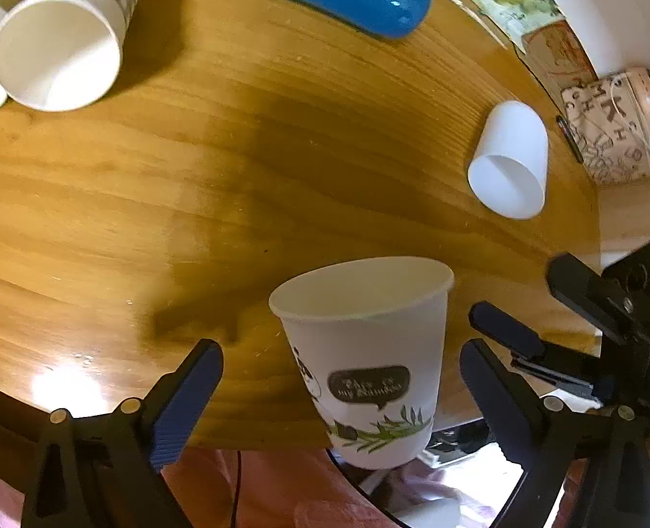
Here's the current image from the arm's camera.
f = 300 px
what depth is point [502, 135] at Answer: 17.0 centimetres
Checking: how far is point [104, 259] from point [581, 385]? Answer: 27.0 centimetres
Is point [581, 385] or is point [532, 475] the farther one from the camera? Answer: Point [581, 385]
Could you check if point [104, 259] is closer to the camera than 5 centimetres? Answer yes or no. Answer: No
